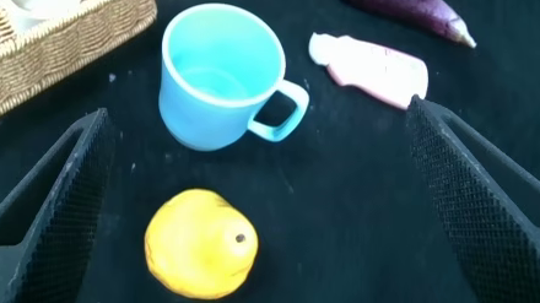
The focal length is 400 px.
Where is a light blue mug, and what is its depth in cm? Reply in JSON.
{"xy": [225, 59], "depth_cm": 31.3}
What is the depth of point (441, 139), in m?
0.101
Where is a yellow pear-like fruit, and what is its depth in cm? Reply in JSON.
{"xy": [200, 236], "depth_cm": 23.0}
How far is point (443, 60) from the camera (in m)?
0.434
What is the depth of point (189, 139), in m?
0.299
